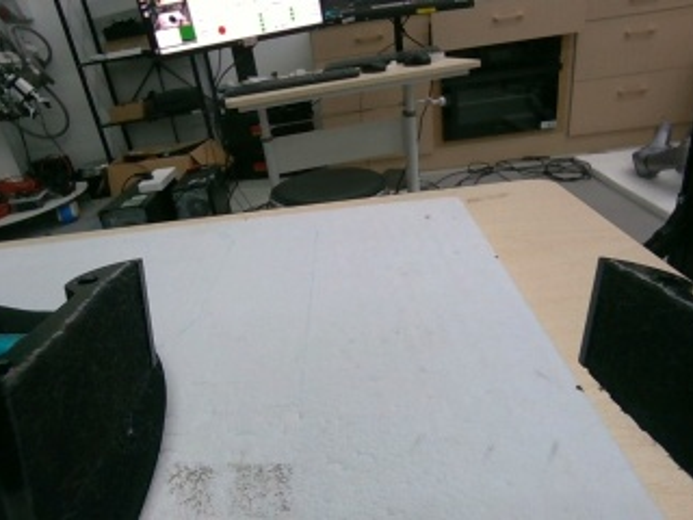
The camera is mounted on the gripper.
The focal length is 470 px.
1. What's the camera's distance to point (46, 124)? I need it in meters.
3.01
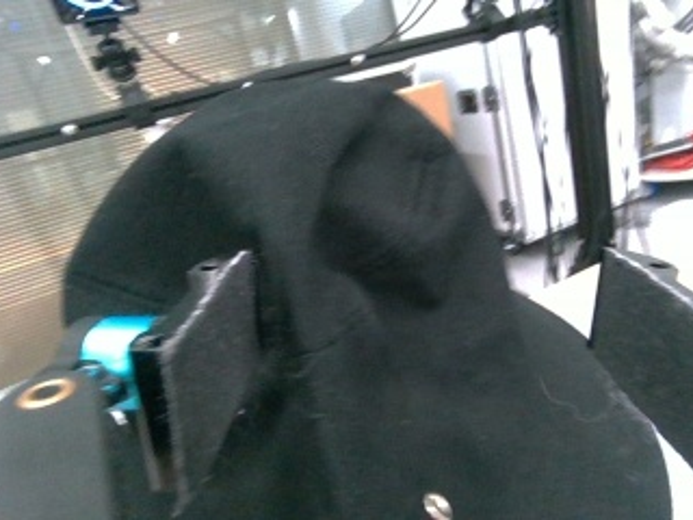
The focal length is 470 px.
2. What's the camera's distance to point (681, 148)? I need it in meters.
2.37
